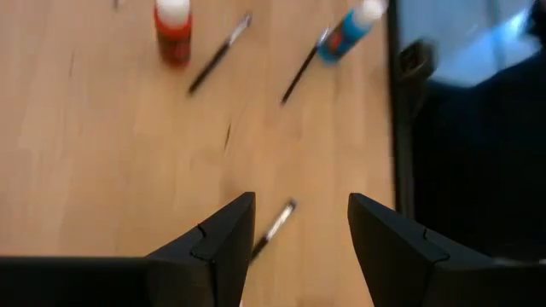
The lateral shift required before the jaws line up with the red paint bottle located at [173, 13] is 0.094 metres left.
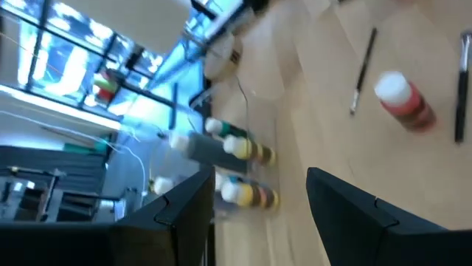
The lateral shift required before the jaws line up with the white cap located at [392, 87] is 0.136 metres right.
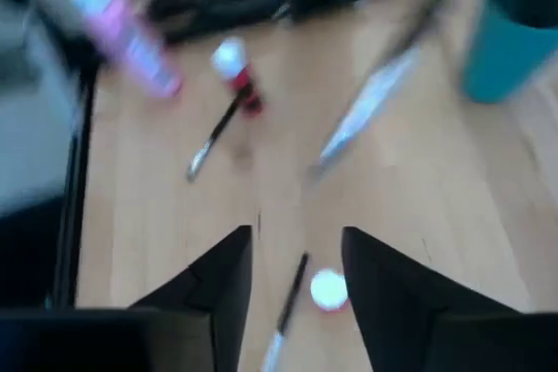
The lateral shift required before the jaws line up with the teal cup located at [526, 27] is 0.187 metres right.
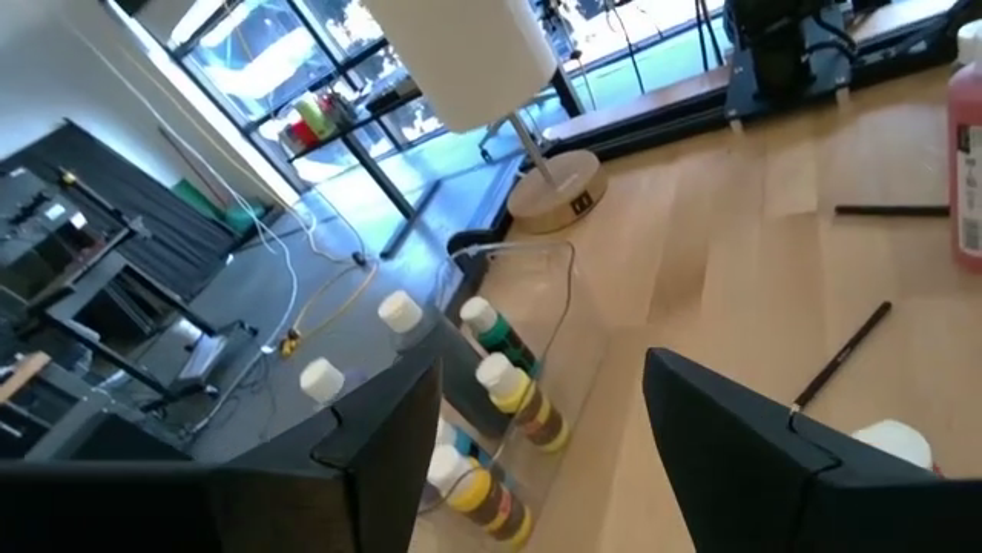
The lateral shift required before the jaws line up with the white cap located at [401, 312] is 0.083 metres left.
